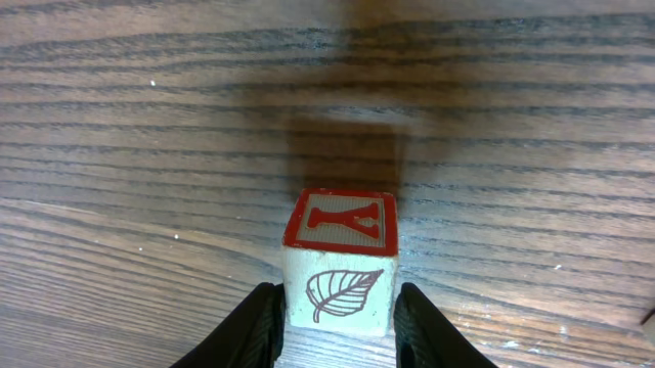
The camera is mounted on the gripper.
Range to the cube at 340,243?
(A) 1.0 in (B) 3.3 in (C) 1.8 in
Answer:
B
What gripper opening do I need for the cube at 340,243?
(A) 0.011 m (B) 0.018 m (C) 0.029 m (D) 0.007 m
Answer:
C
